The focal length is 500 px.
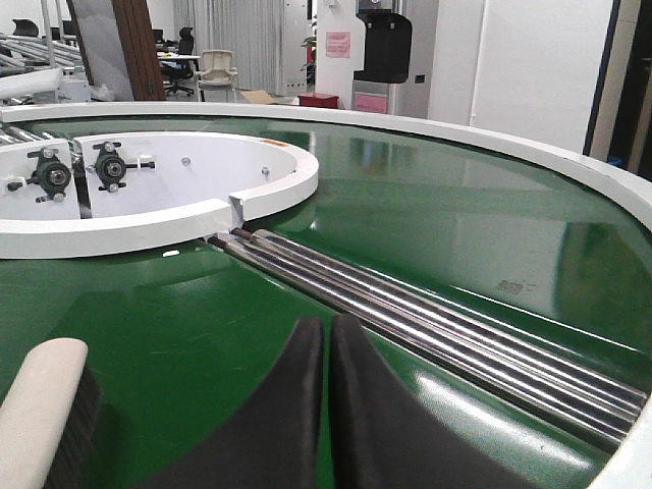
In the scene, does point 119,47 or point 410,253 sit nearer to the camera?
point 410,253

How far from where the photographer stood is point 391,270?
0.586m

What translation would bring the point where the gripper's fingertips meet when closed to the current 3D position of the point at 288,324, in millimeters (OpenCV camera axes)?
(-36, 59, 347)

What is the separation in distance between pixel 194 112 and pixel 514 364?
1.407 m

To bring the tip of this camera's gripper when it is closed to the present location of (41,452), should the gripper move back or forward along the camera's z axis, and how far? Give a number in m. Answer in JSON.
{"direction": "forward", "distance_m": 0.129}

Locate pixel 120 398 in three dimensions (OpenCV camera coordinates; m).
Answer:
(-0.149, 0.123, 0.368)

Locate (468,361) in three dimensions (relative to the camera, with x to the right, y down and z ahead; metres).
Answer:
(0.118, 0.110, 0.424)

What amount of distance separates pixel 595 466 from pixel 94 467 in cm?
31.2

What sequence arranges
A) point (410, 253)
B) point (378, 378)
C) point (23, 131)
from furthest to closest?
point (23, 131) → point (410, 253) → point (378, 378)

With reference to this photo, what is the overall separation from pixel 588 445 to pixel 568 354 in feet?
0.361

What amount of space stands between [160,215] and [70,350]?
0.306 meters

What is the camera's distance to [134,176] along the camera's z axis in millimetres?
1094

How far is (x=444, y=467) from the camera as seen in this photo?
6.4cm

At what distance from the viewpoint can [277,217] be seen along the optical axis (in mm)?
747

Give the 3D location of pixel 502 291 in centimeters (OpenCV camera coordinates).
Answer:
(18.8, 6.7, 54.3)

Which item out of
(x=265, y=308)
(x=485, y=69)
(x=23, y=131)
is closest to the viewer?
(x=265, y=308)

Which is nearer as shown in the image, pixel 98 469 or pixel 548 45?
pixel 98 469

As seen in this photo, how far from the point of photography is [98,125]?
55.93 inches

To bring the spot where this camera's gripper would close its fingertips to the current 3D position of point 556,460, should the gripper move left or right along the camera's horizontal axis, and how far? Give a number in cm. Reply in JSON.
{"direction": "right", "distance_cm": 14.7}

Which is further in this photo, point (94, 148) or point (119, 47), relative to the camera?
point (119, 47)

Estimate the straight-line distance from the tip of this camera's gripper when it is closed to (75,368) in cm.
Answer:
25.2

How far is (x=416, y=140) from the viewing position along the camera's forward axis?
135.1cm

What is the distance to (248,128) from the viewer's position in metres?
1.433

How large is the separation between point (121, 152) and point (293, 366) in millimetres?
1083

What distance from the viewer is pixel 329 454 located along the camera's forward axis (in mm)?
323

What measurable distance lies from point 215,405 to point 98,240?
30.0 centimetres

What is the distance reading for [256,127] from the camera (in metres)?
1.449
